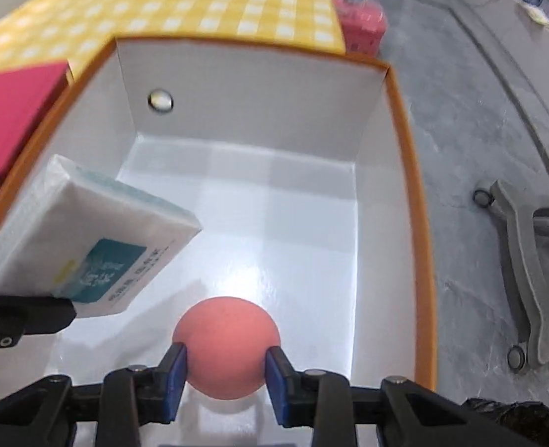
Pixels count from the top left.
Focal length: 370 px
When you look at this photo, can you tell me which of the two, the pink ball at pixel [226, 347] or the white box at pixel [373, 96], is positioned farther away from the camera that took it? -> The white box, it's more distant.
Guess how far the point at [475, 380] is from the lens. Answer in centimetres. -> Roughly 61.9 cm.
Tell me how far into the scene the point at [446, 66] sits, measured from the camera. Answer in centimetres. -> The depth is 125.5 cm.
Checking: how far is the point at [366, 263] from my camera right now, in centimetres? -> 25.2 cm from the camera.
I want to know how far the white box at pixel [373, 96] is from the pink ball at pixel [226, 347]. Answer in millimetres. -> approx 208 mm
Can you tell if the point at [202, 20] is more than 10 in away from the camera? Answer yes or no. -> Yes.
